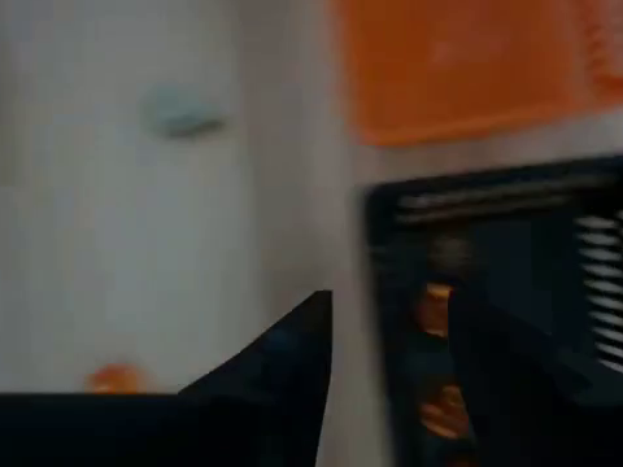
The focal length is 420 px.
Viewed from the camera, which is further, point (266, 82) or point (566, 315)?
point (266, 82)

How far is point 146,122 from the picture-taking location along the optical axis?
0.695 feet

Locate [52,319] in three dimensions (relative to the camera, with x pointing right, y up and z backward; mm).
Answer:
(-123, -41, -211)

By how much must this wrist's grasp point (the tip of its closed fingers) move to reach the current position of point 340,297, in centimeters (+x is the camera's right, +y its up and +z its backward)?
(-0.6, -1.1, -9.0)

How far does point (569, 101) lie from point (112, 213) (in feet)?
0.727

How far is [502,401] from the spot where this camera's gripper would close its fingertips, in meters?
0.040

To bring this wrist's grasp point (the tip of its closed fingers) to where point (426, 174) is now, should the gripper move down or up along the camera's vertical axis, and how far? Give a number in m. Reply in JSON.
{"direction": "up", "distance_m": 0.047}

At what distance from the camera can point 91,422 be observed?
0.123 ft

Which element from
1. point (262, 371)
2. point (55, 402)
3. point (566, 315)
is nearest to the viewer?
point (55, 402)

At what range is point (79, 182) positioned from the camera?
0.213m

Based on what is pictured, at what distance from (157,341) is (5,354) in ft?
0.243

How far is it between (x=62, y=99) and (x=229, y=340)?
14.4 centimetres

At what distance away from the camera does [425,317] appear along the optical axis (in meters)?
0.188

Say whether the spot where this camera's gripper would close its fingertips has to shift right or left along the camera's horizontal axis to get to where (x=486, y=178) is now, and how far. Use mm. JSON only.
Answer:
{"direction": "right", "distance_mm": 41}

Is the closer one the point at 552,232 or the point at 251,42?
the point at 552,232

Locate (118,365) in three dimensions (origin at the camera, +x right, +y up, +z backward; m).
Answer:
(-0.091, -0.062, -0.206)

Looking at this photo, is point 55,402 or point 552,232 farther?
point 552,232

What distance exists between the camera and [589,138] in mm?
189

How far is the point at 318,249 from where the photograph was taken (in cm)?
20.0

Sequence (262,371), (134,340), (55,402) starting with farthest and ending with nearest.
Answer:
(134,340)
(262,371)
(55,402)

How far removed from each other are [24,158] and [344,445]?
0.207 m

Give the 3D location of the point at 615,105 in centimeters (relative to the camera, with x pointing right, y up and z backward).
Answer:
(11.0, 4.6, -14.3)

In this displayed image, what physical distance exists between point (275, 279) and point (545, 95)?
0.504 ft

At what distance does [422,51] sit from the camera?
197 millimetres

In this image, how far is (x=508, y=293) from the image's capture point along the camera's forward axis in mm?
186

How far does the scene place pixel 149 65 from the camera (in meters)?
0.213

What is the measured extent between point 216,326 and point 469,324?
14.2 centimetres
